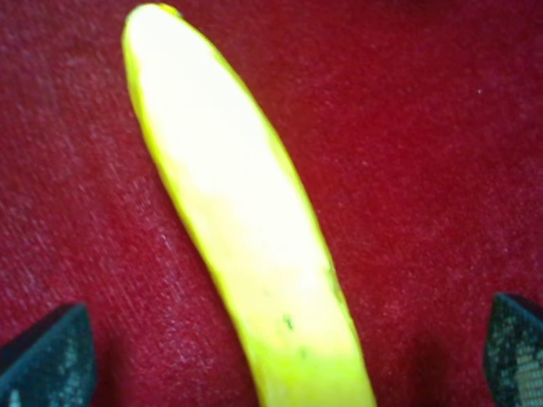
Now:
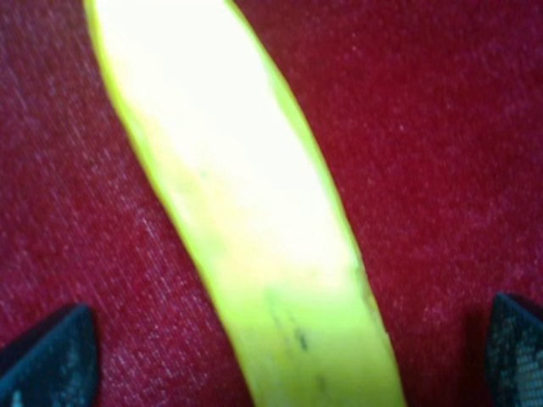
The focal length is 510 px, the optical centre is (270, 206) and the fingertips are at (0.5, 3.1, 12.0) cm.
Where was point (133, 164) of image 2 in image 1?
[157, 193]
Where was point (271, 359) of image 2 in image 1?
[265, 337]
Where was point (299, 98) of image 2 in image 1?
[284, 141]
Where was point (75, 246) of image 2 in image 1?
[109, 257]
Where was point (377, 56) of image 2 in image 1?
[345, 108]
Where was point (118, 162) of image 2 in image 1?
[144, 191]
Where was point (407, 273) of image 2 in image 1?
[370, 276]
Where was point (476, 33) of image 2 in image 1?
[421, 89]
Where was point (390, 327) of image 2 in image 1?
[357, 319]
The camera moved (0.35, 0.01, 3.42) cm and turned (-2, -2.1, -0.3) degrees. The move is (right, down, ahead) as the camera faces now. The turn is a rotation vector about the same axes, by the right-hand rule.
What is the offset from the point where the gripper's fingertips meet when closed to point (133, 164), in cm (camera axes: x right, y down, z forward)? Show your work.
Match in image 1: (157, 193)
Lens distortion: small
Corrected for the turn = (157, 193) rotated by (2, 2.1, 0.3) degrees = (176, 175)
Shift in x = 176 - 133 = 43 px
Pixels from centre = 176 - 270 = -94 px
Depth = (focal length * move right - pixels from centre * move ahead) / shift = (510 * 0.35 - (-94) * 3.42) / 43 = (178.5 - (-321.48)) / 43 = 499.98 / 43 = 11.6 cm
Right of the camera = (x - centre x) * depth / focal length = (133 - 270) * 11.6 / 510 = -3.1 cm
Down from the camera = (y - centre y) * depth / focal length = (164 - 206) * 11.6 / 510 = -1.0 cm
From the fingertips = (right, down, depth) - fingertips = (-3.1, -1.0, 11.6) - (0.5, 3.1, 12.0) = (-3.6, -4.1, -0.4) cm
Would closing now pinch that exact spot? no
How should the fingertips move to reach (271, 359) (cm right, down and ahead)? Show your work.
Match in image 1: (265, 337)
Lens distortion: small
Corrected for the turn = (265, 337) rotated by (2, 2.1, 0.3) degrees = (283, 318)
Shift in y = 318 - 359 = -41 px
Pixels from centre = 318 - 206 = 112 px
Depth = (focal length * move down - pixels from centre * move ahead) / shift = (510 * 0.01 - 112 * 3.42) / (-41) = (5.1 - 383.04) / (-41) = -377.94 / (-41) = 9.2 cm
Right of the camera = (x - centre x) * depth / focal length = (271 - 270) * 9.2 / 510 = 0.0 cm
Down from the camera = (y - centre y) * depth / focal length = (359 - 206) * 9.2 / 510 = 2.8 cm
From the fingertips = (right, down, depth) - fingertips = (0.0, 2.8, 9.2) - (0.5, 3.1, 12.0) = (-0.5, -0.3, -2.8) cm
Would closing now pinch that exact spot? maybe
